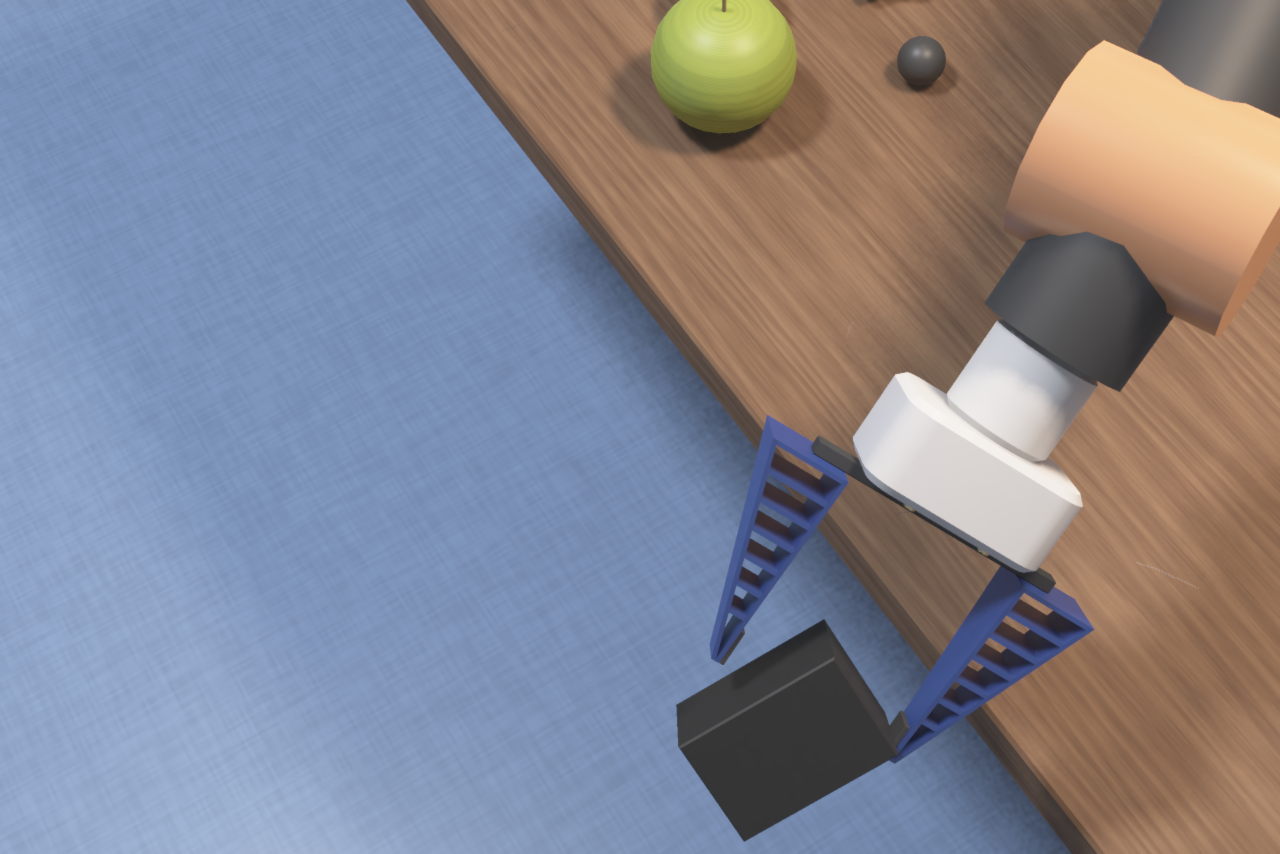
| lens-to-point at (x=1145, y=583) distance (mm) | 826 |
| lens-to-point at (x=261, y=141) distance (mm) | 1852 |
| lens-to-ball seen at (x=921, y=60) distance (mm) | 975 |
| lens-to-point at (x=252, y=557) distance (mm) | 1587 |
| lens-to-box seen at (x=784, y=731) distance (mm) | 686 |
